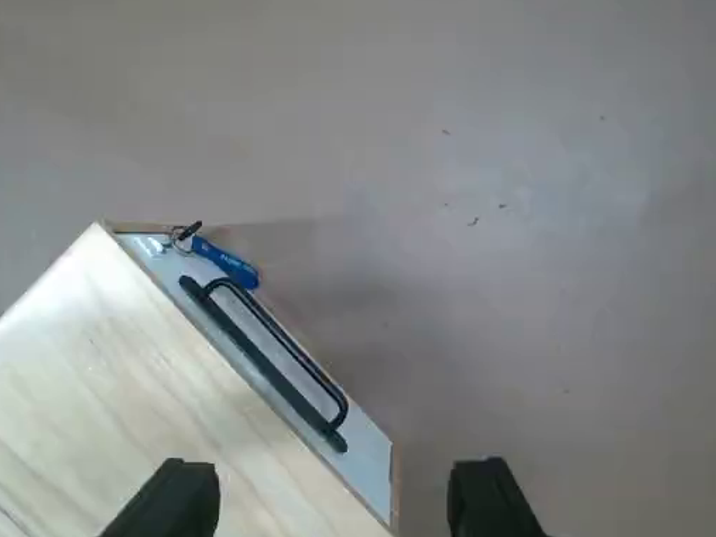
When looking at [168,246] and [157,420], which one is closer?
[157,420]

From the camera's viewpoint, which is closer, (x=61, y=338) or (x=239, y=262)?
(x=61, y=338)

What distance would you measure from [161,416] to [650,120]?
567mm

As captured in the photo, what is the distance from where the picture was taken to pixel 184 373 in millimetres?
422

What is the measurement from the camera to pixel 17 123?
25.23 inches

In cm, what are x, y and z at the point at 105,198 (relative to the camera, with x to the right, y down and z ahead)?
(-29.0, -8.0, 63.6)

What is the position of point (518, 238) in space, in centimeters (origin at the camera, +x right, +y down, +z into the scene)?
(17.8, -3.3, 60.4)

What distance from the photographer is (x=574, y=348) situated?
1.982 ft

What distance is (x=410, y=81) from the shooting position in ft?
1.978

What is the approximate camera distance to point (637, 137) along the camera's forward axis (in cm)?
58.9

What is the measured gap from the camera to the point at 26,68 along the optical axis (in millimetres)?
637

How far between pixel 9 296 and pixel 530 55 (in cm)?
65.5

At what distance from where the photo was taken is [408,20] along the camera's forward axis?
600 millimetres

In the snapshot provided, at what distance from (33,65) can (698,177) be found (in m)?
0.750

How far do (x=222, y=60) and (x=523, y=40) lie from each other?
0.327 m

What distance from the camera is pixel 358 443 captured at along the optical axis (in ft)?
1.701

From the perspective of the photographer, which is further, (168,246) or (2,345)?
(168,246)

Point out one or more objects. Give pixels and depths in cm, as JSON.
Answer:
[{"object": "little hook", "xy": [185, 232], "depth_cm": 53.3}, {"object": "light wooden box", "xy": [112, 423], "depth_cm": 42.8}, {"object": "key", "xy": [221, 262], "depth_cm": 57.9}]
